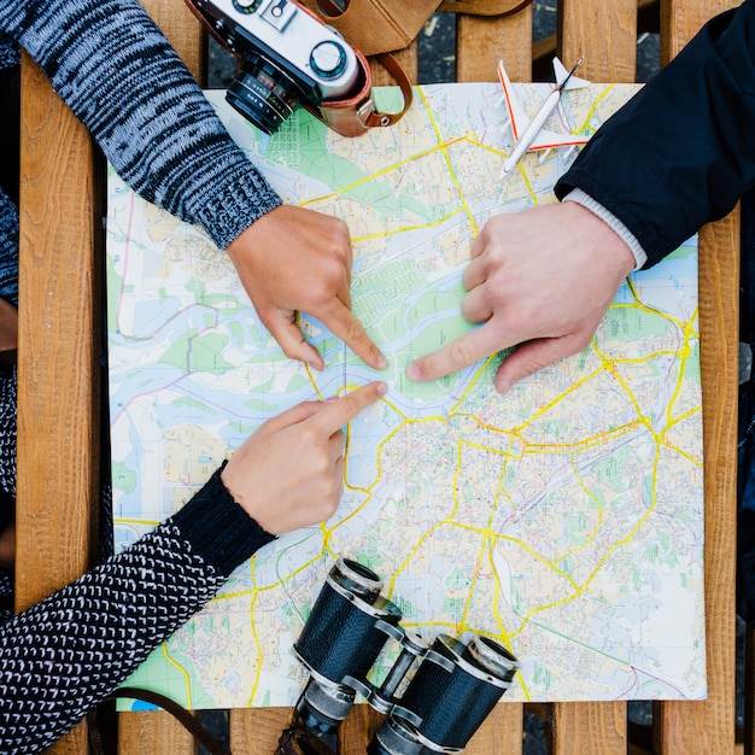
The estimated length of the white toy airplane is 11cm.
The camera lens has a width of 5cm.
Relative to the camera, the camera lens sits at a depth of 72cm.
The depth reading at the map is 78cm.
